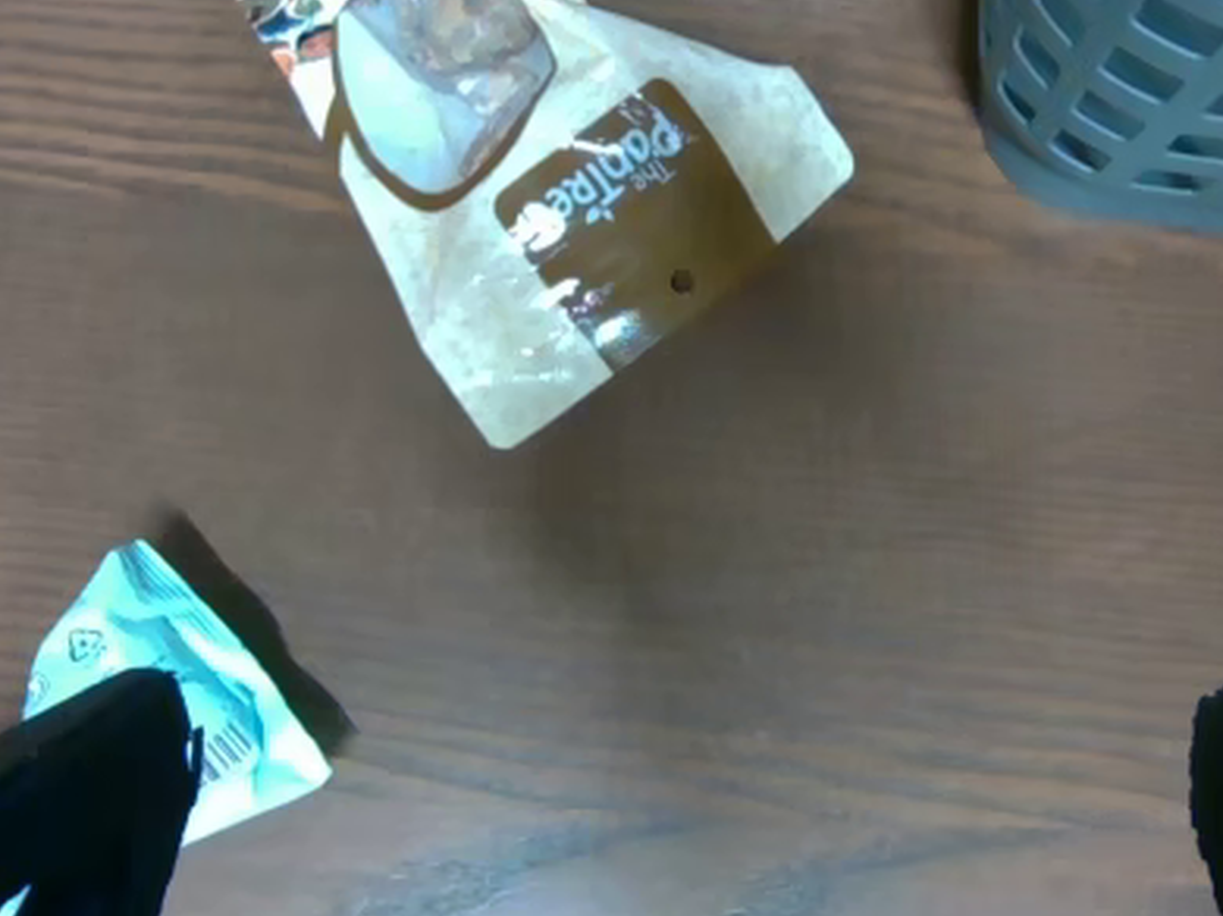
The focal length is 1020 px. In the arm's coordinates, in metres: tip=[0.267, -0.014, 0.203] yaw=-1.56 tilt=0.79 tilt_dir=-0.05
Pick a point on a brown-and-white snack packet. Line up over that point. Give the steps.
Brown-and-white snack packet: pixel (587, 164)
Spot straight below the gripper: (645, 725)
Offset right in the picture ≈ -0.021 m
Offset up in the picture ≈ 0.161 m
Picture right, in the arm's axes = (cos(yaw), sin(yaw)) = (cos(-1.56), sin(-1.56)) = (0.011, -1.000)
Picture up, in the arm's axes = (-sin(yaw), cos(yaw)) = (1.000, 0.011)
Move = offset right × picture right + offset up × picture up = -0.021 × (0.011, -1.000) + 0.161 × (1.000, 0.011) = (0.161, 0.023) m
Target = tip + move = (0.267, -0.014) + (0.161, 0.023) = (0.428, 0.009) m
Length of the move = √(0.161² + 0.023²) = 0.163 m
Lined up before the move (within 0.02 m)? 0.163 ≥ 0.02, so no
